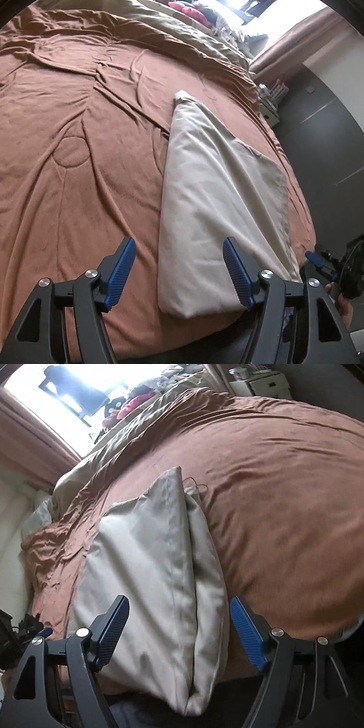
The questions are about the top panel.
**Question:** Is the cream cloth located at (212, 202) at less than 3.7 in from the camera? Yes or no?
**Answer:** no

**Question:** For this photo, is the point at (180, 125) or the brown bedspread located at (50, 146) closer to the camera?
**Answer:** brown bedspread located at (50, 146)

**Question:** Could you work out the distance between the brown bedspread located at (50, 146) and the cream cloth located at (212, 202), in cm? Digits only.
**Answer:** 22.9

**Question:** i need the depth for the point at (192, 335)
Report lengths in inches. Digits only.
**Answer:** 6.4

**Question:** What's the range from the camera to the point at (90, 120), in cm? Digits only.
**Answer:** 23.1

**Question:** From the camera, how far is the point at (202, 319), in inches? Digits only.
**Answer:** 7.1

